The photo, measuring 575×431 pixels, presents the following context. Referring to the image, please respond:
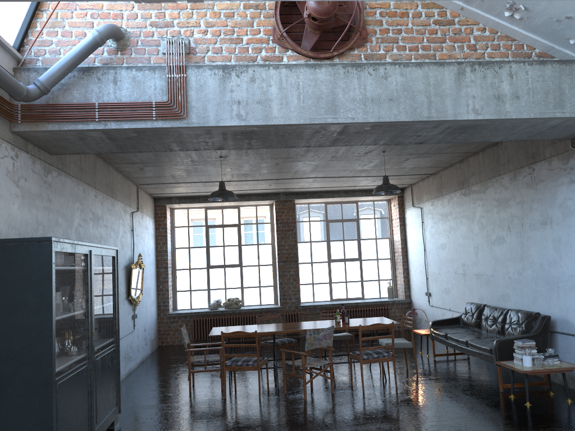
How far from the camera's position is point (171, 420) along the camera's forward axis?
6.50 metres

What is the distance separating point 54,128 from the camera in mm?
5073

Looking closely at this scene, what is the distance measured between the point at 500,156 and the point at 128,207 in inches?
283

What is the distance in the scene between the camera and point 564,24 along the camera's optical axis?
17.2 ft

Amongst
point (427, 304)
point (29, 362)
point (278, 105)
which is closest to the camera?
point (29, 362)

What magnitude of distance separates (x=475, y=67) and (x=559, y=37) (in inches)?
36.8

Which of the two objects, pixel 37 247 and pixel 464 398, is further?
pixel 464 398

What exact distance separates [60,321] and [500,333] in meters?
6.64

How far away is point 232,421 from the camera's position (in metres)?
6.31

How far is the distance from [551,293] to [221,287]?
29.0 feet

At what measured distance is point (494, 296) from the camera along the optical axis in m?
9.05

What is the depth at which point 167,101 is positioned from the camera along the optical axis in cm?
517

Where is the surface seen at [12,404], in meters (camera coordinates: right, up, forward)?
(-2.36, -1.63, 4.28)

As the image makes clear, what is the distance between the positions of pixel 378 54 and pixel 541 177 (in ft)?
11.9

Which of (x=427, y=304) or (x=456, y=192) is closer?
(x=456, y=192)

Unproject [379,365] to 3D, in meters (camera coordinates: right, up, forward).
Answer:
(1.63, -2.65, 8.77)

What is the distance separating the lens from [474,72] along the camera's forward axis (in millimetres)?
5537

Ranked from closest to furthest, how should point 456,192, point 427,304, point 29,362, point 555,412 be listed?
point 29,362 → point 555,412 → point 456,192 → point 427,304

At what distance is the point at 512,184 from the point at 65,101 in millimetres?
6861

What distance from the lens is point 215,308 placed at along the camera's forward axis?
13.4m

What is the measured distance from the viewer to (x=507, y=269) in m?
8.59

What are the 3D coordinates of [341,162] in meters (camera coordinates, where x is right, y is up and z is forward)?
(1.07, 1.05, 9.85)

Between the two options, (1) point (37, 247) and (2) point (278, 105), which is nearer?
(1) point (37, 247)
